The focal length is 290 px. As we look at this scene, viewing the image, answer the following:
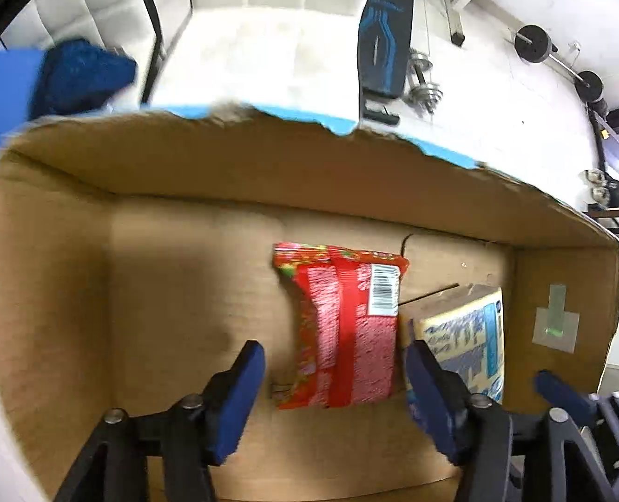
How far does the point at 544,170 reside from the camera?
38.34 inches

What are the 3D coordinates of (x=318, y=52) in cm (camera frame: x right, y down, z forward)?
(0.7, -40.8, 48.1)

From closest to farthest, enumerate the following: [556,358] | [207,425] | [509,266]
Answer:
[207,425] < [556,358] < [509,266]

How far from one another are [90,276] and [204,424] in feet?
0.402

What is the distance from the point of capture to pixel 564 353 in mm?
130

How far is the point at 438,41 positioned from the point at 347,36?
0.760 m

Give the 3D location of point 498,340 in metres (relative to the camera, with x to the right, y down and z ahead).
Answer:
(0.119, 0.056, 0.145)

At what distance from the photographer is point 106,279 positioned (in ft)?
0.481

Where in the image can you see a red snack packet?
(345, 325)

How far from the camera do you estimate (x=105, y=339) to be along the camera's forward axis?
0.143 meters

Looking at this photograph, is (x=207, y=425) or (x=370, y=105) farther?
(x=370, y=105)

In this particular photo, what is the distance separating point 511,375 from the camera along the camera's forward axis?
177mm

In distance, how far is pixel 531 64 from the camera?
0.968 m

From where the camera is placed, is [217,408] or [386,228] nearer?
[217,408]

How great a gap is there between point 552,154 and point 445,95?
2.333ft

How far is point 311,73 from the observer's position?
1.578ft

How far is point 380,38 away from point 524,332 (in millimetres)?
968

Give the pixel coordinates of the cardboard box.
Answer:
(284, 171)

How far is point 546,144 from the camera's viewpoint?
978mm
